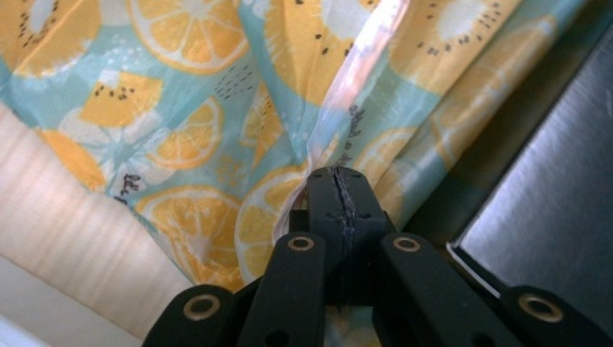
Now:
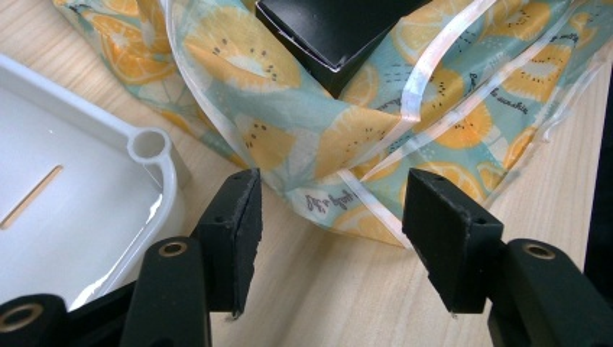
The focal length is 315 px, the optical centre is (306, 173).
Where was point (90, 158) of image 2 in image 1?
out of view
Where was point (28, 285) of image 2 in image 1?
out of view
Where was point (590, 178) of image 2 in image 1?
out of view
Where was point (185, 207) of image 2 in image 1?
out of view
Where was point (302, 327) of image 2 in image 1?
out of view
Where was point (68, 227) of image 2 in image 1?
out of view
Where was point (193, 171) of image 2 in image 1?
out of view
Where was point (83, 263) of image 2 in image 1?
out of view
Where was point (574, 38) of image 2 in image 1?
out of view
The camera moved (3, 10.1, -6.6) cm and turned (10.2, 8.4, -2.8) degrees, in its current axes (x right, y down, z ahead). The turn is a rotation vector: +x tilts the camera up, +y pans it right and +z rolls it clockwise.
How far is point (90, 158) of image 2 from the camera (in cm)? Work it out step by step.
Same point in image 1: out of view, so can't triangulate
Estimated depth ≈ 15.7 cm
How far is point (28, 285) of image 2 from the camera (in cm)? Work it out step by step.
Same point in image 1: out of view, so can't triangulate
Estimated depth ≈ 13.5 cm
